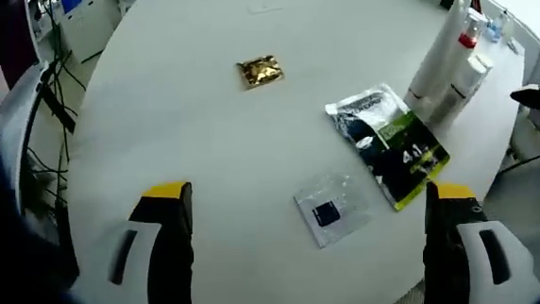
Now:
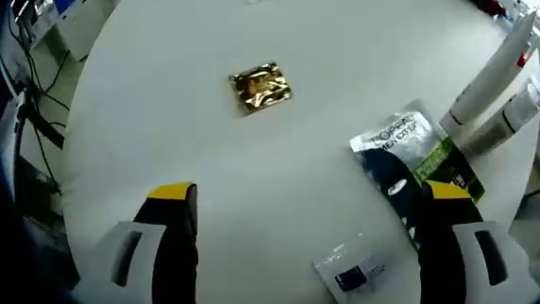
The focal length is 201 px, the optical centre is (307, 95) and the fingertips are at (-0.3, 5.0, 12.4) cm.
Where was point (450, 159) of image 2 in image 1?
[412, 126]
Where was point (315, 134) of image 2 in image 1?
[300, 103]
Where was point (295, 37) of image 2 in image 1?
[289, 38]
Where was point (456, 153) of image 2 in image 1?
[418, 123]
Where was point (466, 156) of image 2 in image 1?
[428, 126]
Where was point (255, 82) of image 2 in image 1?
[256, 67]
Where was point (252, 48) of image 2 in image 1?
[253, 44]
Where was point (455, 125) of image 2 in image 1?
[415, 100]
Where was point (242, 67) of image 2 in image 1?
[245, 58]
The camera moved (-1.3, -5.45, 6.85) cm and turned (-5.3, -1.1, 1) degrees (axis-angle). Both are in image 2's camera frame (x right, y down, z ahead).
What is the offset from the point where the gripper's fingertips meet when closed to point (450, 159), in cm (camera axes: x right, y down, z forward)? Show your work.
Same point in image 1: (412, 126)
Lens distortion: too large to triangulate
Depth ≈ 17.6 cm
Right of the camera ≈ 16.3 cm
Down from the camera ≈ 7.2 cm
From the fingertips = (right, down, depth) - fingertips = (16.3, 7.2, 17.6) - (-0.3, 5.0, 12.4) = (16.6, 2.2, 5.2) cm
Is that point where the fingertips would close? no
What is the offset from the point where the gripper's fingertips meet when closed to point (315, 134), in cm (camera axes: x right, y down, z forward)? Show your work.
Same point in image 1: (300, 103)
Lens distortion: small
With the camera's turn undone = (300, 103) rotated by (5.3, 1.1, -1) degrees = (304, 84)
Shift in y = 84 - 134 = -50 px
Pixels from centre = 84 - 95 = -11 px
Depth = (focal length · move down - pixels from centre · move ahead) / shift = (201 · (-5.45) - (-11) · 6.85) / (-50) = (-1095.45 - (-75.35)) / (-50) = -1020.1 / (-50) = 20.4 cm
Right of the camera = (x - centre x) · depth / focal length = (315 - 307) · 20.4 / 201 = 0.8 cm
Down from the camera = (y - centre y) · depth / focal length = (134 - 95) · 20.4 / 201 = 4.0 cm
From the fingertips = (right, down, depth) - fingertips = (0.8, 4.0, 20.4) - (-0.3, 5.0, 12.4) = (1.1, -1.0, 8.0) cm
Is that point where the fingertips would close? no
